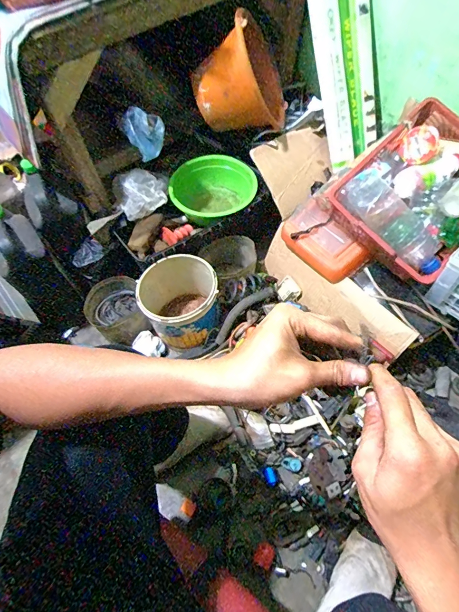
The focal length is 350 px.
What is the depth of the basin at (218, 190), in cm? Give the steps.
Opposite edges: (167, 188), (258, 188)
True size: about 24.8 cm
Apparent size = 258 - 167 = 91 px
Distance from the camera = focal length * true size / apparent size = 350 * 24.8 / 91 = 95.4 cm
